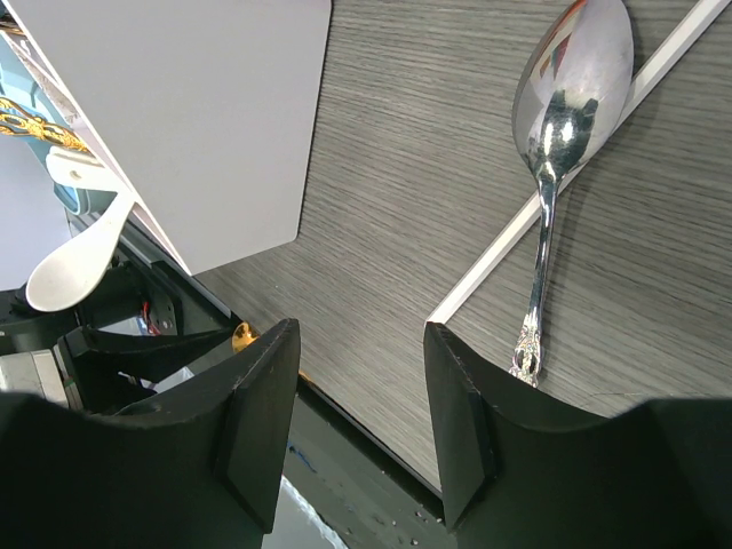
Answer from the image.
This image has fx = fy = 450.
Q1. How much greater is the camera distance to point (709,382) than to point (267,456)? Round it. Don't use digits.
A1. Four centimetres

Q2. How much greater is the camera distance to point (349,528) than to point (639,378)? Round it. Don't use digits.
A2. Eighteen centimetres

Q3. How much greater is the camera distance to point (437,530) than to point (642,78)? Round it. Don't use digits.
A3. Fourteen centimetres

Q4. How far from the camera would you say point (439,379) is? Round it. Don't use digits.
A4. Eleven centimetres

